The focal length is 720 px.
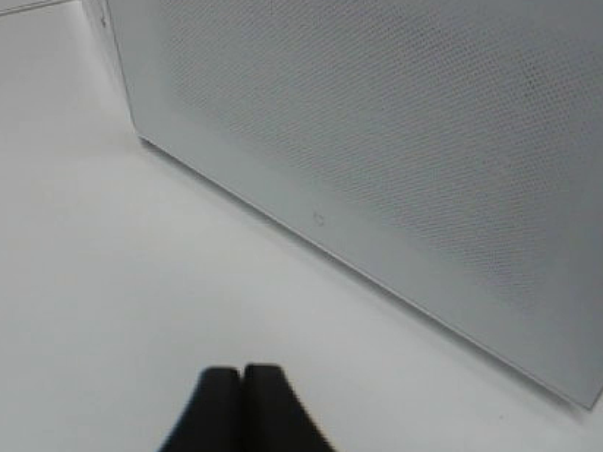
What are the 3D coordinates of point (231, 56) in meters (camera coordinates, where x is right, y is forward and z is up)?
(-0.039, 0.398, 0.094)

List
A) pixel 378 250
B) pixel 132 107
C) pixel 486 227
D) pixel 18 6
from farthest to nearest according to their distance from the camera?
pixel 18 6
pixel 132 107
pixel 378 250
pixel 486 227

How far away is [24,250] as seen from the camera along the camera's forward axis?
1.552ft

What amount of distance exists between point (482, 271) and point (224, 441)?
284 mm

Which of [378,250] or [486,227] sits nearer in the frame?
[486,227]

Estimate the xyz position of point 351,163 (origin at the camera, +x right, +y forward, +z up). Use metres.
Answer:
(0.026, 0.377, 0.033)

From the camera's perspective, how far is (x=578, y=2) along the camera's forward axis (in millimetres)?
243

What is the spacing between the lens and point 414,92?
31.6cm

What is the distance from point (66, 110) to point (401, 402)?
35.8cm

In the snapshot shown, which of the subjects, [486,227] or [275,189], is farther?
[275,189]

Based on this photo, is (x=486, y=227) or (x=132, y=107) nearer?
(x=486, y=227)

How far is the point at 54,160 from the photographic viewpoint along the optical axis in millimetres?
535

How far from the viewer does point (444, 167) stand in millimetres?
331

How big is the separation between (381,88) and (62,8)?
0.470 m

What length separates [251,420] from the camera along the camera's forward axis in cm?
9.7

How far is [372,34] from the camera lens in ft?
1.028

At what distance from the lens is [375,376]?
0.406 metres

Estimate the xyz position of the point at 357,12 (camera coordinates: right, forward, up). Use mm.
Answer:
(24, 312, 91)

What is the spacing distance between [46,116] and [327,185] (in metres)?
0.284

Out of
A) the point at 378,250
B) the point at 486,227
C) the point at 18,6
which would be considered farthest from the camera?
the point at 18,6

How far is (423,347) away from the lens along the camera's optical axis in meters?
0.419

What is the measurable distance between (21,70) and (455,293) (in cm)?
43.3

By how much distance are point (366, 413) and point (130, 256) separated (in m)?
0.184
